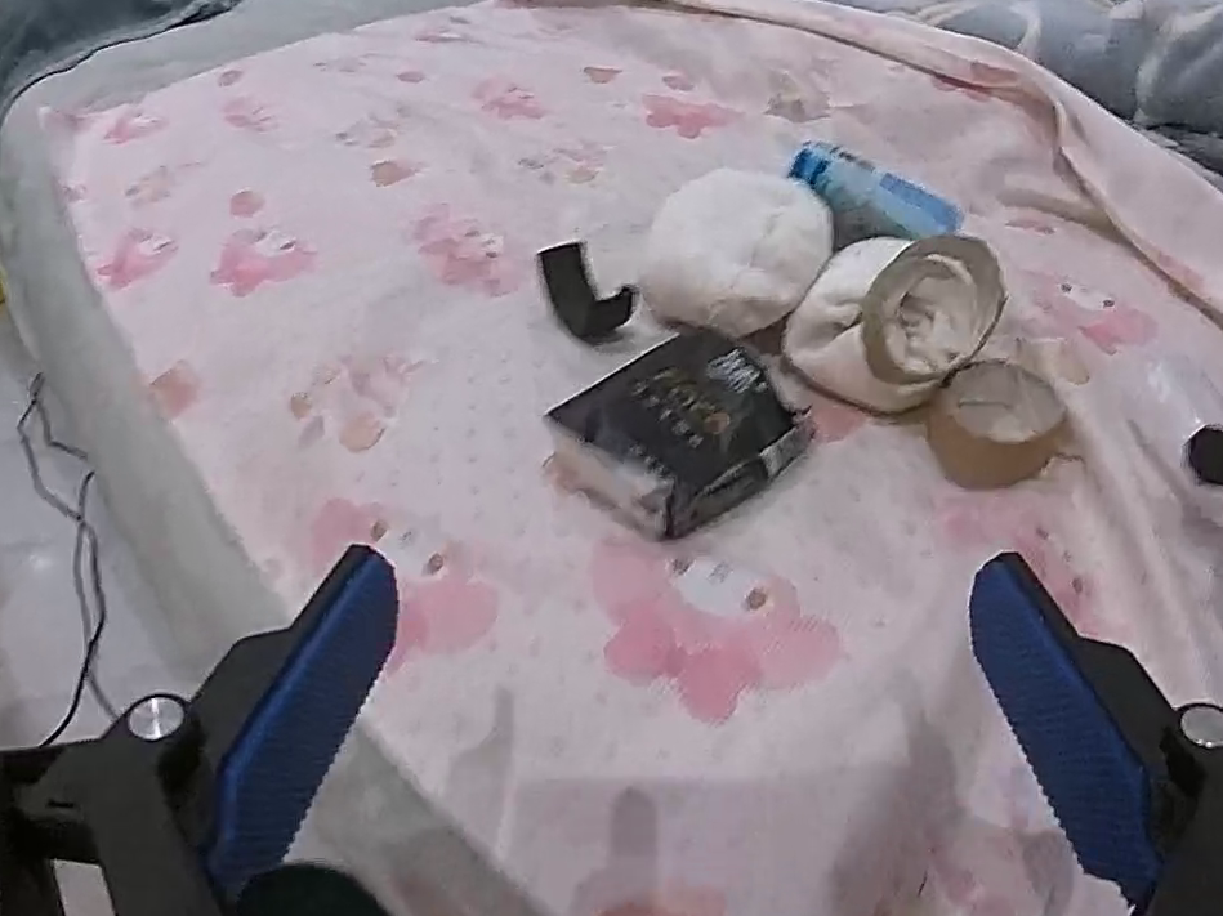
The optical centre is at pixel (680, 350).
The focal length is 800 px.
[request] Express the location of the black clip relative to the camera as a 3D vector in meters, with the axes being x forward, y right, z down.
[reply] 0.312, -0.039, -0.019
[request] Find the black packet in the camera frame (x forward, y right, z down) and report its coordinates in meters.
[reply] 0.241, 0.000, 0.027
